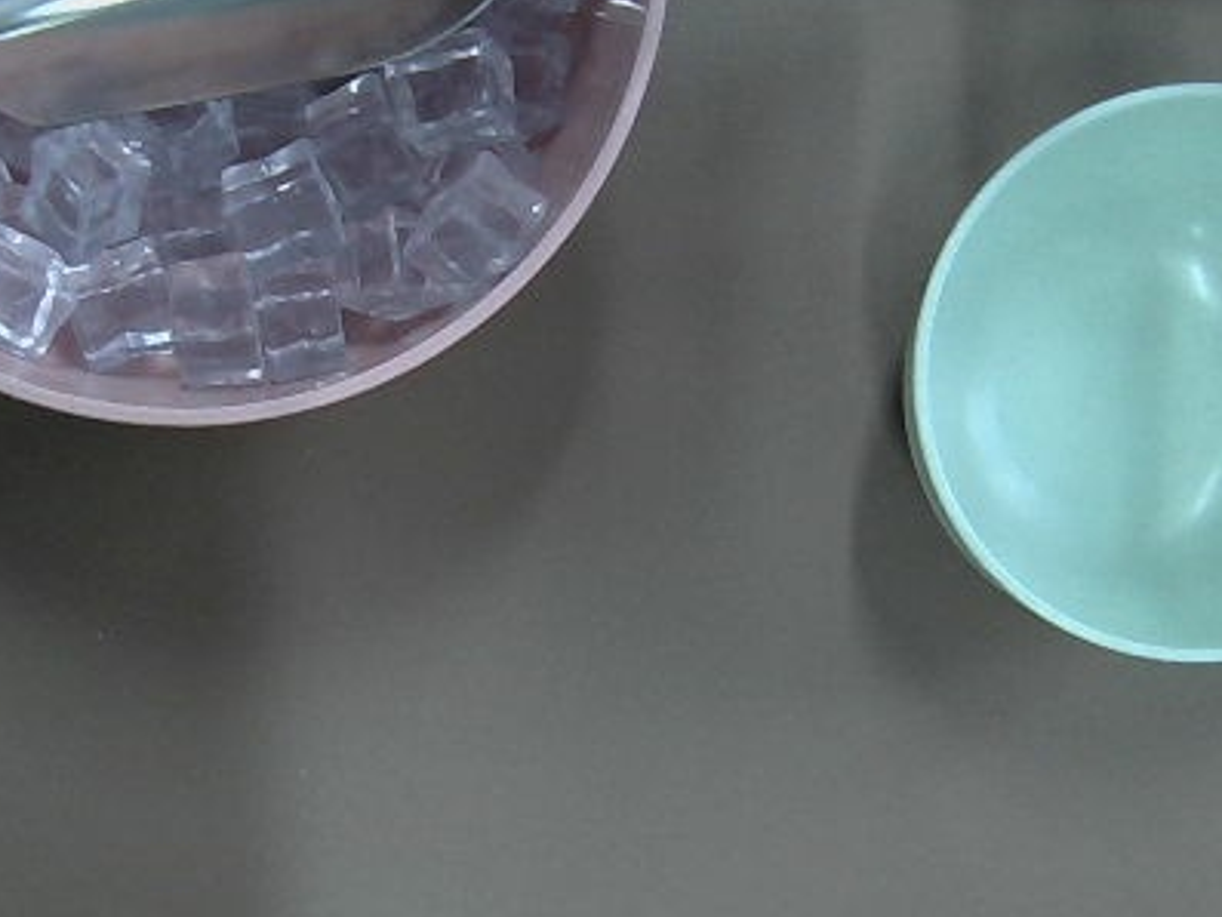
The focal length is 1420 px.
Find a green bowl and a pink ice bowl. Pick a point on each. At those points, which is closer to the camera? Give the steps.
Green bowl: at (1165, 373), depth ≈ 38.5 cm
Pink ice bowl: at (183, 373), depth ≈ 34.0 cm
Comparison: 34.0 < 38.5
Closer: pink ice bowl
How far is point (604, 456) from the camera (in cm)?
39.3
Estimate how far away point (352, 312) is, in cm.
34.0
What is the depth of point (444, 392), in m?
0.39
